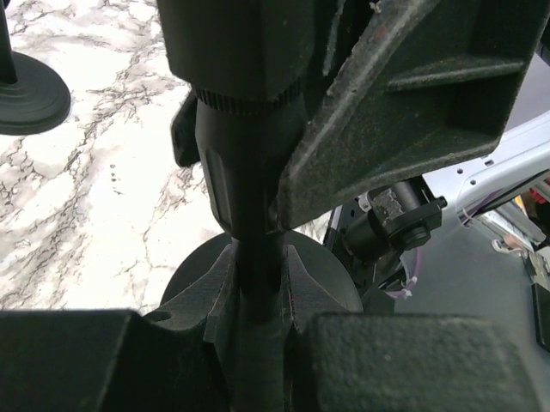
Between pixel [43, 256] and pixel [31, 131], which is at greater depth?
pixel [31, 131]
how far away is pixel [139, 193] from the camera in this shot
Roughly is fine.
37 cm
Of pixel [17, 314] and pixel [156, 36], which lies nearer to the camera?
pixel [17, 314]
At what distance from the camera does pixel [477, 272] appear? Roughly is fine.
64 cm
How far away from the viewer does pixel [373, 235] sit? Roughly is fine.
44 cm
